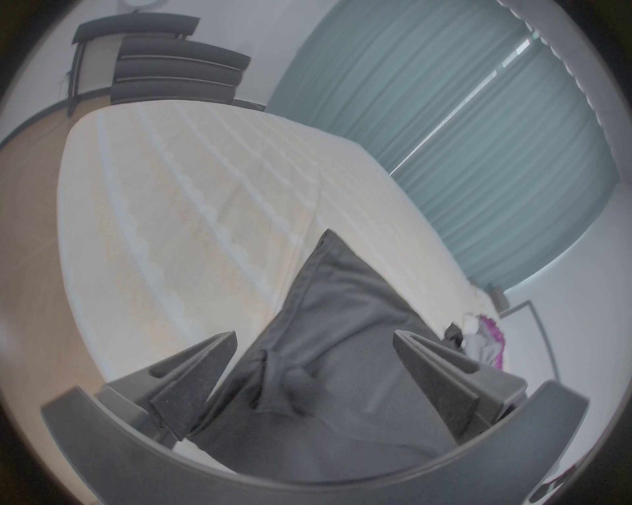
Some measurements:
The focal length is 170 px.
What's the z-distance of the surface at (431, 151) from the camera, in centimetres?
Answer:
I'd estimate 111.7 cm.
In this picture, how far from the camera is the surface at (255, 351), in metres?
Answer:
Approximately 0.123 m.
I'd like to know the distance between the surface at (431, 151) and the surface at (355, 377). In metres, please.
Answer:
About 1.646 m.
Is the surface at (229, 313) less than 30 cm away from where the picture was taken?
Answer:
yes
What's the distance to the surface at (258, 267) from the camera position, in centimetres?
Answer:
Approximately 17.1 cm.
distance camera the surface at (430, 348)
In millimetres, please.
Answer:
It's 66 mm away.
